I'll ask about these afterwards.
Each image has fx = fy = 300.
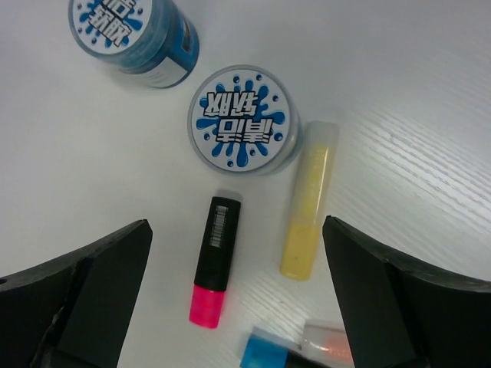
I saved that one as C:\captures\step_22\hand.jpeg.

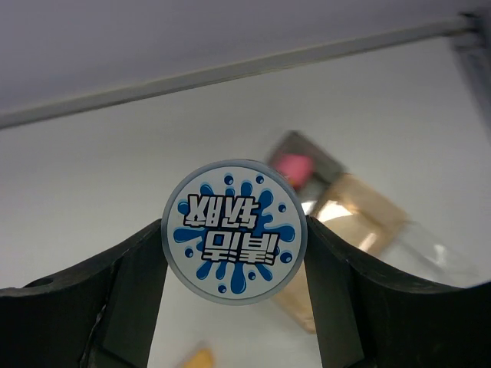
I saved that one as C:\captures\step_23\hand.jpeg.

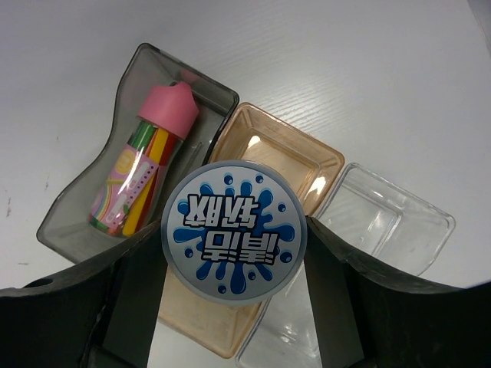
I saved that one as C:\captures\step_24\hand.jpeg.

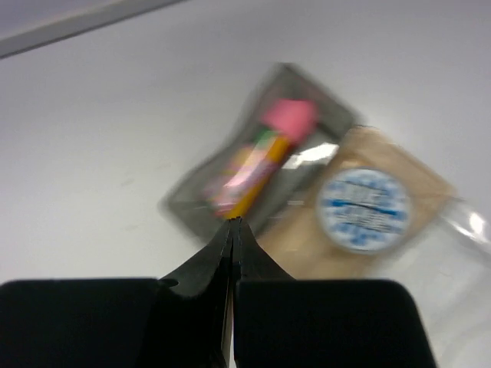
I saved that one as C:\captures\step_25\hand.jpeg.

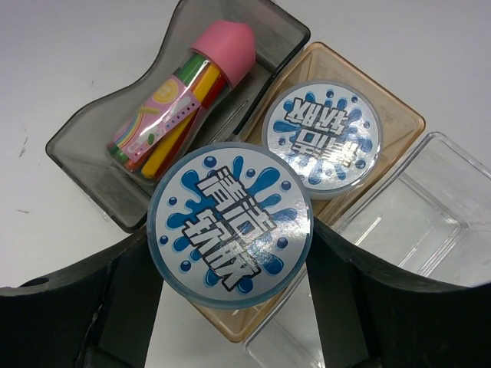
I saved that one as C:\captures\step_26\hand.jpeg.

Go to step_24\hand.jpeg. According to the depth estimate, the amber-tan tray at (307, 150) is 0.21 m from the camera.
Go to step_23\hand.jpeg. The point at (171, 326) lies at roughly 0.38 m from the camera.
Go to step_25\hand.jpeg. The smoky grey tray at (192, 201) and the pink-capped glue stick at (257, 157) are 0.09 m apart.
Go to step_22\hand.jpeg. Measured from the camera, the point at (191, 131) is 0.18 m away.
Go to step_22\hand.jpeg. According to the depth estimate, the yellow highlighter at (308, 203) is 0.22 m from the camera.
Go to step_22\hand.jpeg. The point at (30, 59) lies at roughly 0.29 m from the camera.
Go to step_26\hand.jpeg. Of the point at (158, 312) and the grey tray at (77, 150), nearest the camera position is the grey tray at (77, 150).
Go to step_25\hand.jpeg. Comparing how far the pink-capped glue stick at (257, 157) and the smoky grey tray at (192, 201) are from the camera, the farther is the smoky grey tray.
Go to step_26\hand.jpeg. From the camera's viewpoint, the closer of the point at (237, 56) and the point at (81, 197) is the point at (237, 56).
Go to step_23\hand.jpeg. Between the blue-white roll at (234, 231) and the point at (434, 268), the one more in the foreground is the blue-white roll at (234, 231).
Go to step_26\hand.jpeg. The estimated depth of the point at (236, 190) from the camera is 0.11 m.
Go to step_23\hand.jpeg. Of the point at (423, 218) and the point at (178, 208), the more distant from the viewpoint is the point at (423, 218).
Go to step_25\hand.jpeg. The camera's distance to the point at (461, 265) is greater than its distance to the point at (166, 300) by 0.22 m.
